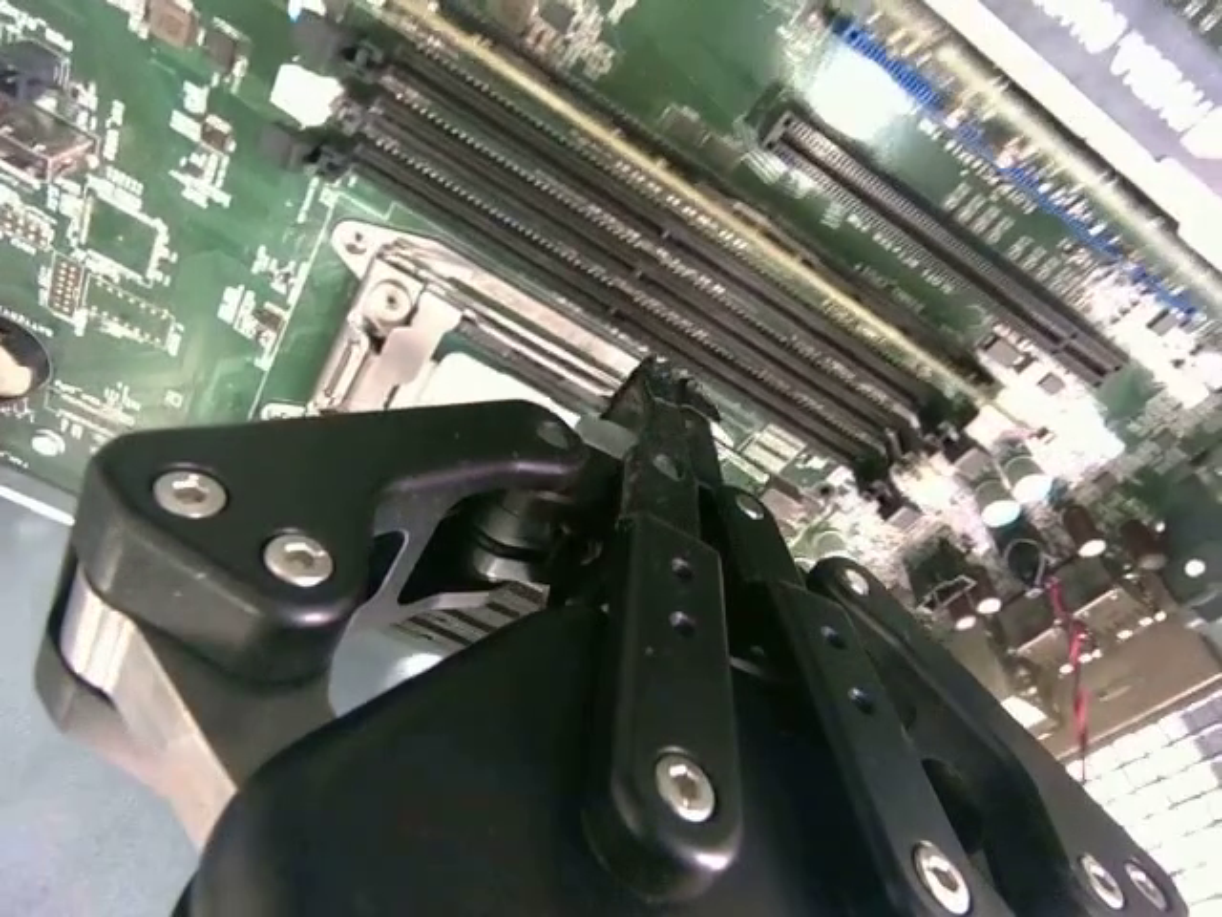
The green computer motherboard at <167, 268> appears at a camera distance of 17.0cm.
